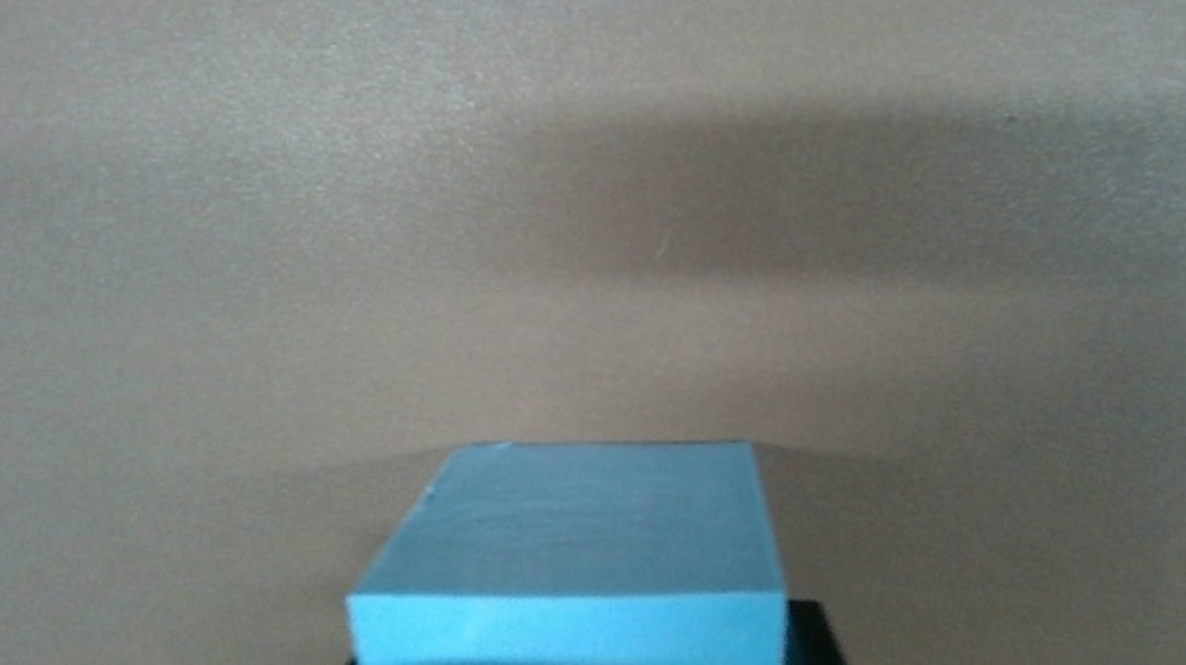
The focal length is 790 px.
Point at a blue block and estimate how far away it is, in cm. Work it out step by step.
Location: (568, 619)
Opposite edges: (356, 643), (782, 643)
Apparent span = 782 - 356 = 426 px
True span ≈ 6.1 cm
Depth = focal length · true span / apparent span = 790 · 6.1 / 426 = 11.3 cm
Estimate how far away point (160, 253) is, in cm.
15.3
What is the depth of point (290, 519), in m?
0.17
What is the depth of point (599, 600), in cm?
11.0
